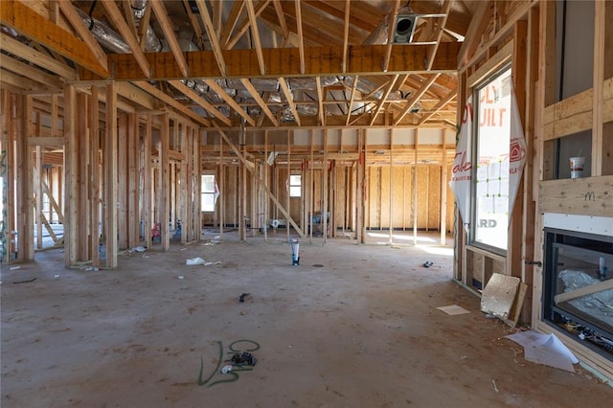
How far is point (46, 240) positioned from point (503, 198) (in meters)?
10.4

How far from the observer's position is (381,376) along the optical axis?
7.23 ft

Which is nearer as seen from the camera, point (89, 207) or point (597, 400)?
point (597, 400)

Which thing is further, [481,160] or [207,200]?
[207,200]

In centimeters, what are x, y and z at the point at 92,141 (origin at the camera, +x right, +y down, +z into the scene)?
(-378, -111, 551)

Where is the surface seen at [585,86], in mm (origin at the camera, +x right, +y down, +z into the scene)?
(2337, -982, 2613)

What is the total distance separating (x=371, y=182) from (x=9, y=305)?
10.6 meters

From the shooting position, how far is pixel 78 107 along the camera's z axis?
18.3ft

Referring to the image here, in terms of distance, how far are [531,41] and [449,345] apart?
9.76 feet

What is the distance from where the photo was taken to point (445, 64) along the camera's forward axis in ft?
15.3

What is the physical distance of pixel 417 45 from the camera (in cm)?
464

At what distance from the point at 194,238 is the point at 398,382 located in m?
7.67

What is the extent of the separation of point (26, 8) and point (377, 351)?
203 inches

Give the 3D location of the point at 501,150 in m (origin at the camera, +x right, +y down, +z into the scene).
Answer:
(2.52, -0.69, 4.03)

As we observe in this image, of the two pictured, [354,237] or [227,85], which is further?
[354,237]

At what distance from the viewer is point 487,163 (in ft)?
13.7

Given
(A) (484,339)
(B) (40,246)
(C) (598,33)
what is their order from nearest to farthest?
(C) (598,33) < (A) (484,339) < (B) (40,246)

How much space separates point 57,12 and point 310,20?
11.9ft

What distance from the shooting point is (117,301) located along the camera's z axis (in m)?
3.72

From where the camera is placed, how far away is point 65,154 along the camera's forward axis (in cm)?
526

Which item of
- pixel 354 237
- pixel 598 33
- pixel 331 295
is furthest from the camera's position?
pixel 354 237

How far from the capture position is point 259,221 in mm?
10938

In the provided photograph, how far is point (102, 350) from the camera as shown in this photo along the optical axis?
2.54 metres
